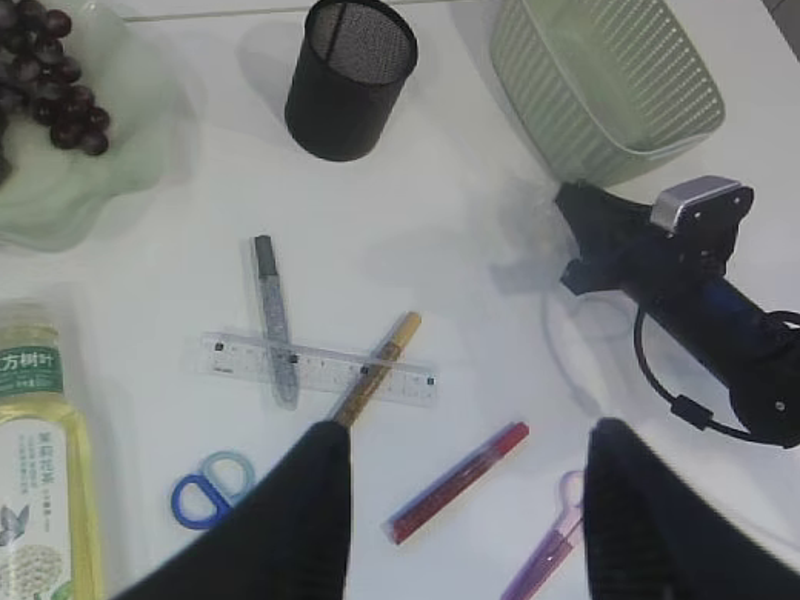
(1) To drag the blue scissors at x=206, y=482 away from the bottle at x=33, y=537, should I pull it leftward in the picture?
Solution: No.
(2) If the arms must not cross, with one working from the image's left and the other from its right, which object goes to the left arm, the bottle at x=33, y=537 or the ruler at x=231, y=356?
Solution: The bottle.
